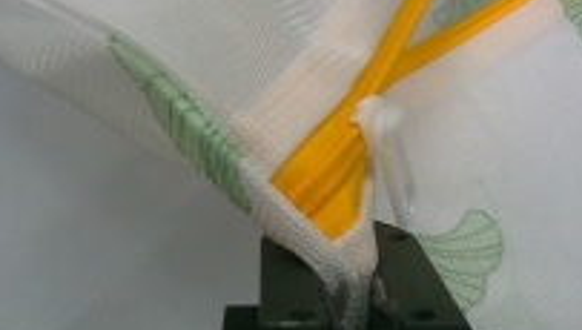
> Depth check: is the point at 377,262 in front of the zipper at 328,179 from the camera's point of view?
Yep
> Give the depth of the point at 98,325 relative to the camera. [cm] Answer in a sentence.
The estimated depth of the point at 98,325 from the camera is 13 cm.
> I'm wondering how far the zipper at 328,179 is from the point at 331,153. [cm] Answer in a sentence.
Measured in 3D, the distance from the point at 331,153 to the zipper at 328,179 is 1 cm.
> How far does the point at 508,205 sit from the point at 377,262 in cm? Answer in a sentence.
Between the point at 377,262 and the point at 508,205, the distance is 8 cm.
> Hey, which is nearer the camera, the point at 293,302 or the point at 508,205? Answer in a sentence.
Comparing how far the point at 293,302 and the point at 508,205 are from the camera, the nearer is the point at 293,302.
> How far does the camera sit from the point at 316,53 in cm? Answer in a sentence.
The distance between the camera and the point at 316,53 comes out to 16 cm.
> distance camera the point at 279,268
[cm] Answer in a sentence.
In camera coordinates, the point at 279,268 has a depth of 9 cm.
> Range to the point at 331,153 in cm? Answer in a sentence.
The point at 331,153 lies at roughly 14 cm from the camera.
